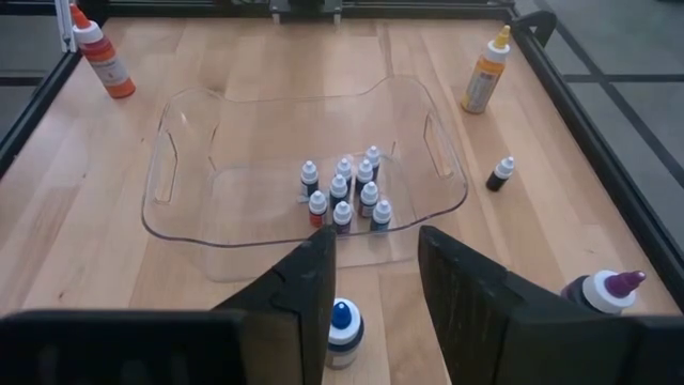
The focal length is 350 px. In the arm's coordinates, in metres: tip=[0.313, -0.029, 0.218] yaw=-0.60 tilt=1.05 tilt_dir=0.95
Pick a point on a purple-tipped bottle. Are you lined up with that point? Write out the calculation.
Purple-tipped bottle: at (602, 292)
Spot straight below the gripper: below the image
Gap right in the image ≈ 0.185 m
Gap up in the image ≈ 0.050 m
Image right, in the arm's axes = (cos(yaw), sin(yaw)) = (cos(-0.60), sin(-0.60)) = (0.825, -0.565)
Image up, in the arm's axes = (-sin(yaw), cos(yaw)) = (0.565, 0.825)
Move = gap right · image right + gap up · image up = 0.185 · (0.825, -0.565) + 0.050 · (0.565, 0.825) = (0.181, -0.063) m
Target = tip + move = (0.313, -0.029) + (0.181, -0.063) = (0.494, -0.092) m
Length of the move = √(0.181² + (-0.063)²) = 0.192 m
Lined up (within 0.02 m)? 0.192 ≥ 0.02, so no
